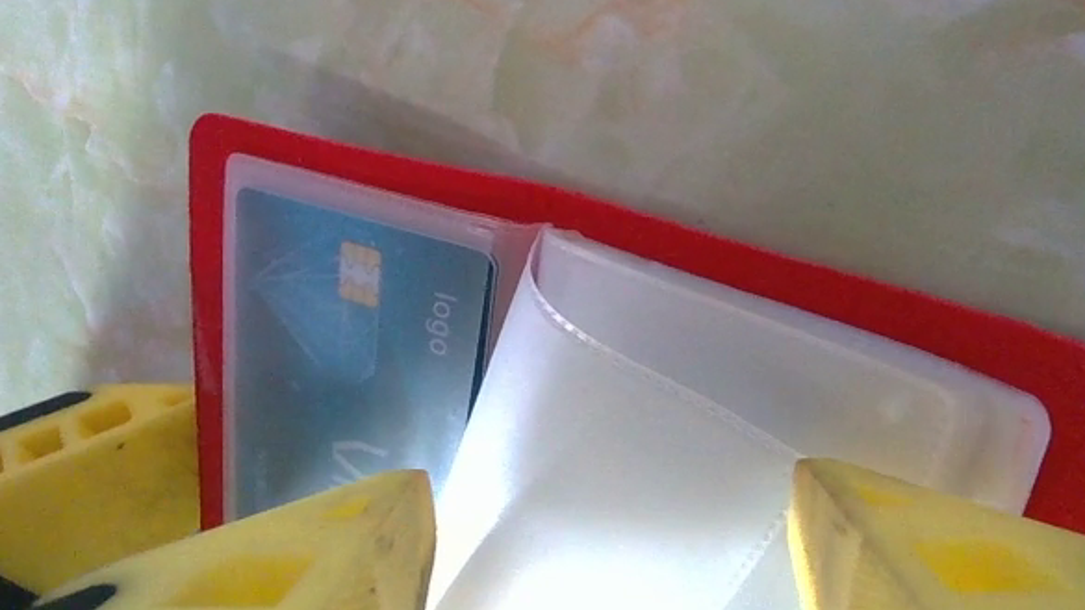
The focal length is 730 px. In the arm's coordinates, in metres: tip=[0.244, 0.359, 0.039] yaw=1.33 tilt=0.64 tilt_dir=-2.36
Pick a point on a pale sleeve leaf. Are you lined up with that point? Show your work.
Pale sleeve leaf: at (612, 495)
Where the gripper would land if lowered vertically: (663, 459)
Error right in the picture ≈ -0.008 m
Error up in the picture ≈ -0.008 m
Picture right, in the arm's axes = (cos(yaw), sin(yaw)) = (cos(1.33), sin(1.33)) = (0.238, 0.971)
Picture up, in the arm's axes = (-sin(yaw), cos(yaw)) = (-0.971, 0.238)
Move = error right × picture right + error up × picture up = -0.008 × (0.238, 0.971) + (-0.008) × (-0.971, 0.238) = (0.006, -0.010) m
New position = tip + move = (0.244, 0.359) + (0.006, -0.010) = (0.250, 0.349) m
Length of the move = √(0.006² + (-0.010)²) = 0.012 m
Lined up (within 0.02 m)? 0.012 < 0.02, so yes
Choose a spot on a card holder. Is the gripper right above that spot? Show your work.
Card holder: at (833, 292)
Where the gripper would land if lowered vertically: (663, 459)
Error right in the picture ≈ 0.022 m
Error up in the picture ≈ 0.025 m
Picture right, in the arm's axes = (cos(yaw), sin(yaw)) = (cos(1.33), sin(1.33)) = (0.238, 0.971)
Picture up, in the arm's axes = (-sin(yaw), cos(yaw)) = (-0.971, 0.238)
Move = error right × picture right + error up × picture up = 0.022 × (0.238, 0.971) + 0.025 × (-0.971, 0.238) = (-0.019, 0.027) m
New position = tip + move = (0.244, 0.359) + (-0.019, 0.027) = (0.225, 0.386) m
Length of the move = √((-0.019)² + 0.027²) = 0.033 m
Lined up (within 0.02 m)? 0.033 ≥ 0.02, so no
